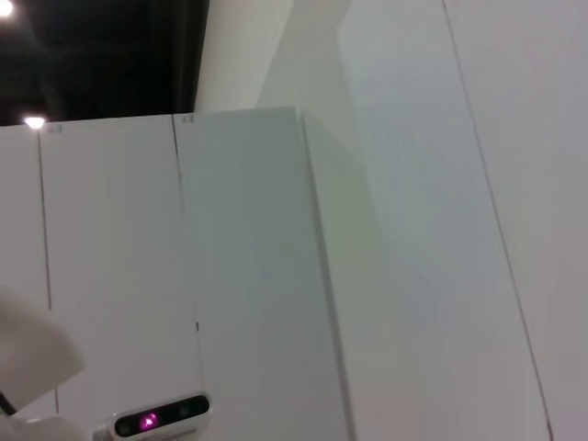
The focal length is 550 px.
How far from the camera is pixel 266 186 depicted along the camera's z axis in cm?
136.5

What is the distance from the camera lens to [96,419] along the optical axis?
48.83 inches

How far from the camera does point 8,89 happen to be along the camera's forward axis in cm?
378.5

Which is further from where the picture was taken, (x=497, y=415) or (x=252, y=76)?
(x=252, y=76)

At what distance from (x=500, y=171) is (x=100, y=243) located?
3.067ft

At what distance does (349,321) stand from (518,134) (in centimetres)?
67.9

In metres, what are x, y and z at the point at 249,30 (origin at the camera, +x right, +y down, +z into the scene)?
(-0.153, -0.580, 1.690)

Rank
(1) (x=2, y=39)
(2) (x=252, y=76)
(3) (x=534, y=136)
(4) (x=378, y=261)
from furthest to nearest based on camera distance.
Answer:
(1) (x=2, y=39) → (2) (x=252, y=76) → (4) (x=378, y=261) → (3) (x=534, y=136)

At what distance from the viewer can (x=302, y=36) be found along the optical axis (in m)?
1.298

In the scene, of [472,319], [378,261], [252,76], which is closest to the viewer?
[472,319]

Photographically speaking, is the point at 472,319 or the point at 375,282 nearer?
the point at 472,319

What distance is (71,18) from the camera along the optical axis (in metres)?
3.744

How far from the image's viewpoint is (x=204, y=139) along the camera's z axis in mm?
1365

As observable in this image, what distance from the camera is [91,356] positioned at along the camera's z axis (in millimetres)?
1263

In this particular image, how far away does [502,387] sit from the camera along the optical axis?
0.755 meters

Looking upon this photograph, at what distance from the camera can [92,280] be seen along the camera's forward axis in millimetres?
1284

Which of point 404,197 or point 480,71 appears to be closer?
point 480,71

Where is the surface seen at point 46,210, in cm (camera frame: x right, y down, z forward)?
(-58.6, -2.7, 129.6)

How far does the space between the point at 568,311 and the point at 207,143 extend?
95.2 centimetres

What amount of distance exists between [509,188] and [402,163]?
26.4 cm

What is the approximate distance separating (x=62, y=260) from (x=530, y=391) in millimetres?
1024

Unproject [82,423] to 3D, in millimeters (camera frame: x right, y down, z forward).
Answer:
(-481, 443, 1239)

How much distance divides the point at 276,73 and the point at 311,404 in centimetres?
86.3
